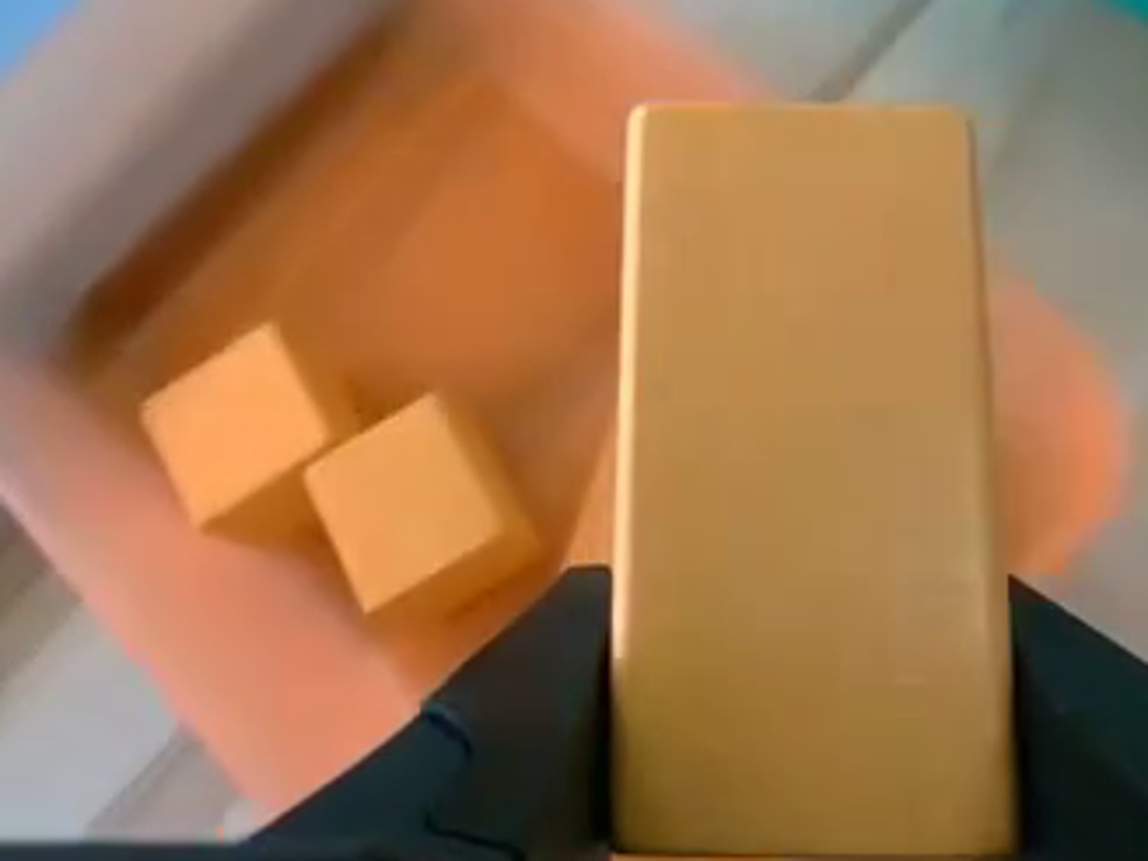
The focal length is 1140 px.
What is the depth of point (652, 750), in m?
0.080
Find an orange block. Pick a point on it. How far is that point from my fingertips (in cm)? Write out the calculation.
Where the fingertips would meet: at (785, 629), depth ≈ 11.0 cm
Orange block: at (257, 407), depth ≈ 21.7 cm
Forward = object depth - fingertip depth = 21.7 - 11.0 = 10.7 cm
Right of the fingertips ≈ -9.1 cm
Down from the fingertips ≈ -2.3 cm
Straight-line distance = sqrt(forward^2 + right^2 + down^2) = sqrt(10.7^2 + (-9.1)^2 + (-2.3)^2) = 14.2 cm
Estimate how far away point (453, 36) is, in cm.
25.9
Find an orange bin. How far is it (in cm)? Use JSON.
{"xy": [404, 222], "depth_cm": 25.6}
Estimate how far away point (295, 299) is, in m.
0.256
